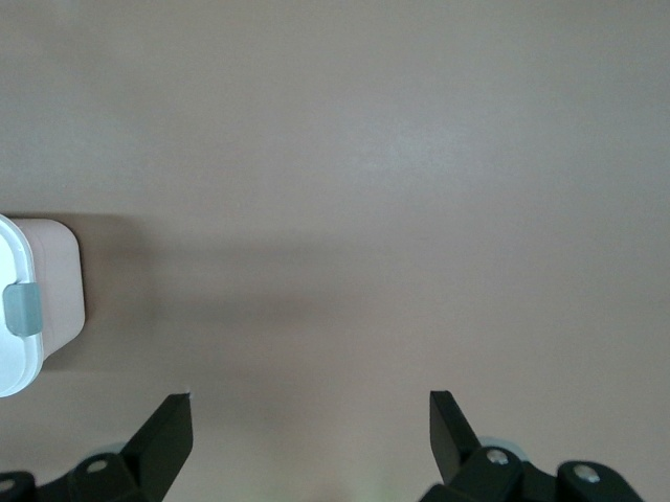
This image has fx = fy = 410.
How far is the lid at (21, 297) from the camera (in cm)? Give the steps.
True span ~ 20.0 cm
Edge pixels: (21, 231), (21, 389)
Apparent span = 389 - 231 = 158 px
Distance = focal length * true span / apparent span = 410 * 20.0 / 158 = 51.9 cm
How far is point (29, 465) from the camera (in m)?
0.686
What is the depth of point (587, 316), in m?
0.620
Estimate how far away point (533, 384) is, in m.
0.640
